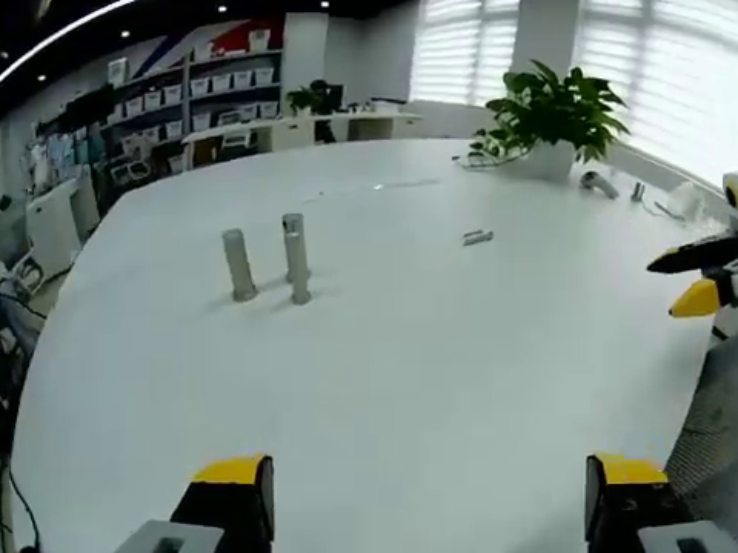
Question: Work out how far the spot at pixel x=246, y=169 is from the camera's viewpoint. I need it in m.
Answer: The camera is 0.800 meters from the spot at pixel x=246, y=169.

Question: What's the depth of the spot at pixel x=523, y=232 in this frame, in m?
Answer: The spot at pixel x=523, y=232 sits about 0.431 meters away.

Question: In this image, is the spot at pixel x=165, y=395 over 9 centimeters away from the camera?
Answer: Yes.

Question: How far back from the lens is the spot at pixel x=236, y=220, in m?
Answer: About 0.470 meters from the camera.

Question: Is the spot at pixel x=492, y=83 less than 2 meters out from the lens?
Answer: No.

